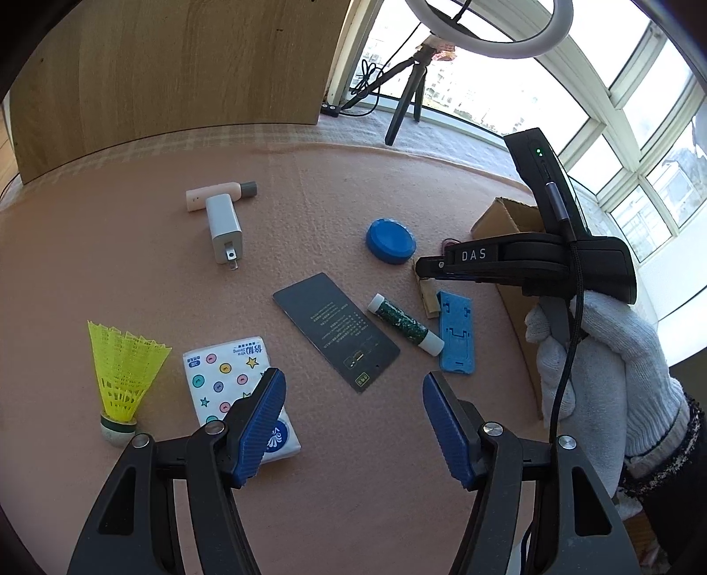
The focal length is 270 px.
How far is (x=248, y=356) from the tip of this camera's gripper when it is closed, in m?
0.067

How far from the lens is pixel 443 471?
176 mm

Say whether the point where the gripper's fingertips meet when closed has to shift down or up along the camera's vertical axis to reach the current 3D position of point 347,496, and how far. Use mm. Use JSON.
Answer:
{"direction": "down", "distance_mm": 97}

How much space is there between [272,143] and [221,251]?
0.642 feet

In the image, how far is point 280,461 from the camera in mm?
151

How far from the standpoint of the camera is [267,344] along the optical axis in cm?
18.6

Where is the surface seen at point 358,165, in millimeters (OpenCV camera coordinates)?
(3, -175, 320)

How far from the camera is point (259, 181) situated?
0.258m

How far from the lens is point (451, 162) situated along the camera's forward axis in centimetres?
40.8

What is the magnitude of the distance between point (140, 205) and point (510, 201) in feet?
1.391

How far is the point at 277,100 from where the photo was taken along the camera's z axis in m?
0.299

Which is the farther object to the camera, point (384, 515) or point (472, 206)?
point (472, 206)

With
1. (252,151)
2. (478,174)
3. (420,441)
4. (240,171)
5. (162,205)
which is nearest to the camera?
(420,441)

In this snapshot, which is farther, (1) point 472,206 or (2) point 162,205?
(1) point 472,206

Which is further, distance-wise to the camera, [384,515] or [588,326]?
[384,515]

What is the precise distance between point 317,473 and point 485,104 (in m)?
0.806

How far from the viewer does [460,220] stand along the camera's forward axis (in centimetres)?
33.1

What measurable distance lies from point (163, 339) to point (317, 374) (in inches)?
4.65

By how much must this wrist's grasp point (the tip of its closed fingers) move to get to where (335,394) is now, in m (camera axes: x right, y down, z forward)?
(-0.014, 0.030, 0.053)

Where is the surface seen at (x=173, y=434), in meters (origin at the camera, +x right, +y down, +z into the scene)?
(-0.120, 0.087, 0.134)

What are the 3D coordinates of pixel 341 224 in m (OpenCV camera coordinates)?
(-0.014, -0.076, 0.260)

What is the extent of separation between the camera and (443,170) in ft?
1.278

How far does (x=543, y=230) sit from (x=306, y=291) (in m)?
0.382

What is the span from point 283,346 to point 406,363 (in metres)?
0.097

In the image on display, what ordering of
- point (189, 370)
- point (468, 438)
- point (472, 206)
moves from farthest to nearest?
point (472, 206) → point (189, 370) → point (468, 438)

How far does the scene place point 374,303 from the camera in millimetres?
213

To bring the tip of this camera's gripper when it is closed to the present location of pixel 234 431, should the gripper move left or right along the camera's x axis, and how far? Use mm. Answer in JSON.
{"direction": "left", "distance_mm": 38}
